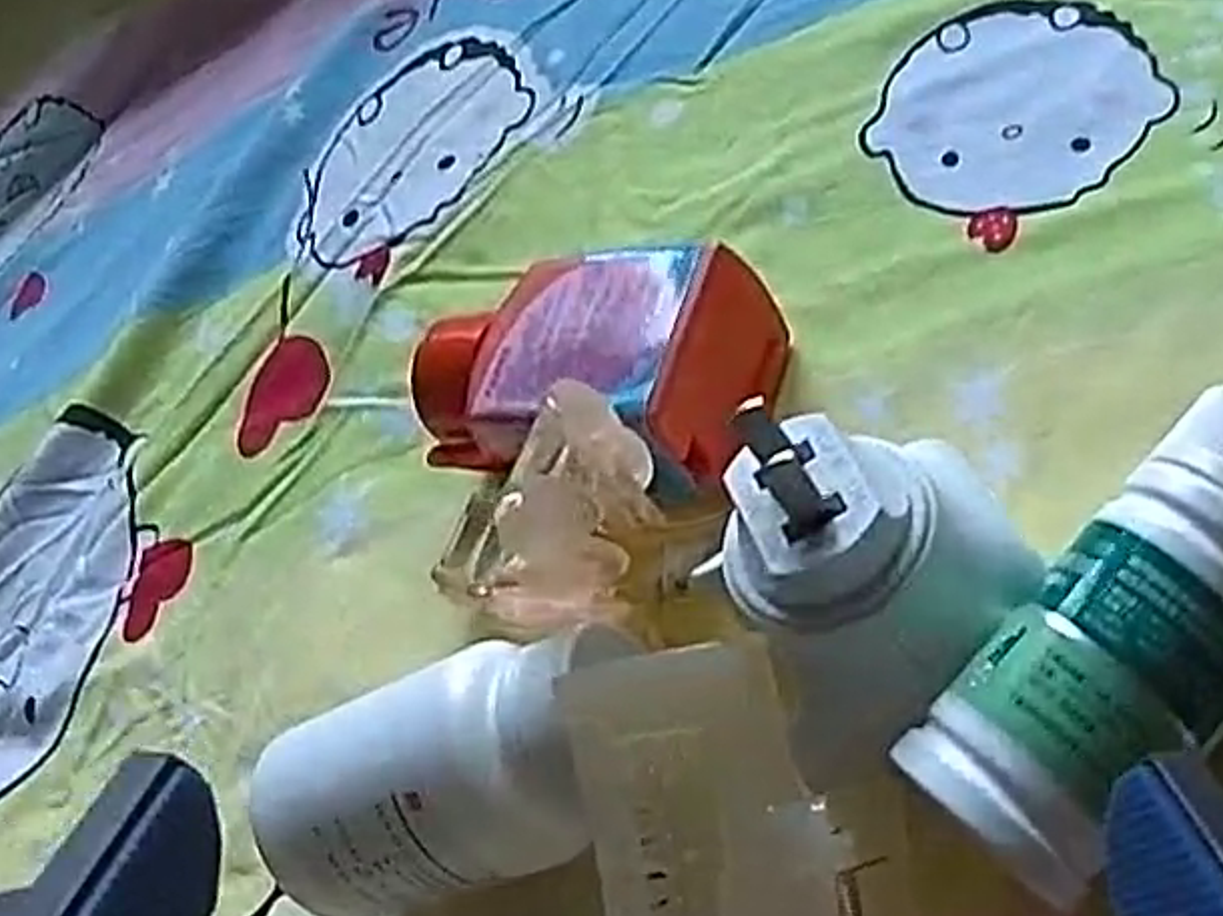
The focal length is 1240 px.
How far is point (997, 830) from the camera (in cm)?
16.4
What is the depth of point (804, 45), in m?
0.332
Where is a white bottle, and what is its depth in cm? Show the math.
Location: (430, 784)
Edge pixels: (425, 671), (483, 884)
Size in the image = √((483 - 425)² + (884 - 671)²) = 221 px
True size ≈ 4.1 cm
Distance = focal length × true size / size in the image = 1240 × 4.1 / 221 = 23.0 cm
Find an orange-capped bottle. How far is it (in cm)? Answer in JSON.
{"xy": [674, 331], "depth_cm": 24.7}
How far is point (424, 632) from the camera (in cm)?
29.1
